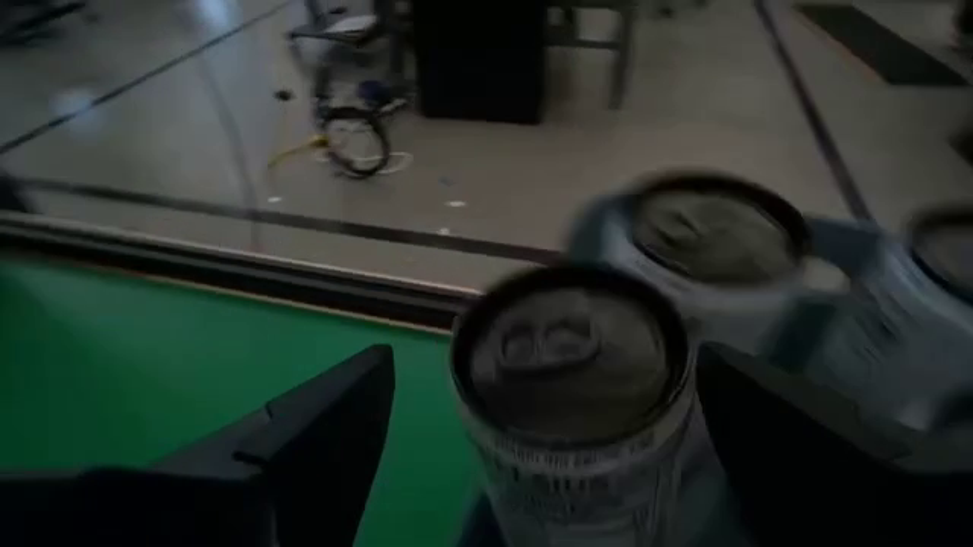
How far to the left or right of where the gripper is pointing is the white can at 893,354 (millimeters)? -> Right 104 millimeters.
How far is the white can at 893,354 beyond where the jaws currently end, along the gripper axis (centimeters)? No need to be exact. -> 3 centimeters.
